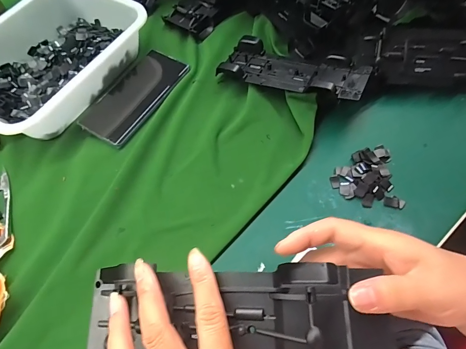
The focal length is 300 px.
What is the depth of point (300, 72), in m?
0.373
